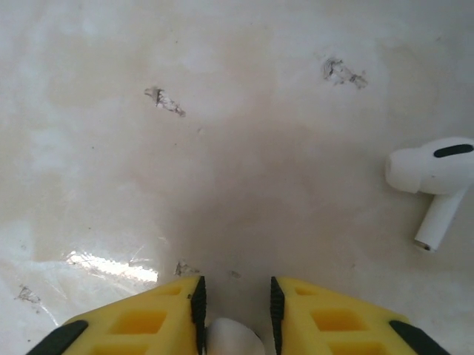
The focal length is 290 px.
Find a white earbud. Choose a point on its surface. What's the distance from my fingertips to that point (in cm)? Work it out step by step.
Where the fingertips would meet: at (239, 290), depth ≈ 9.3 cm
White earbud: at (438, 168), depth ≈ 7.4 cm
Ahead = object depth − fingertip depth = 7.4 − 9.3 = -1.9 cm
Right of the fingertips ≈ 5.1 cm
Down from the fingertips ≈ -3.9 cm
Total distance = √(ahead² + right² + down²) = √((-1.9)² + 5.1² + (-3.9)²) = 6.7 cm
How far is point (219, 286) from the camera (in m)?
0.094
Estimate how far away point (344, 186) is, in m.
0.088
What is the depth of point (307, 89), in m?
0.087
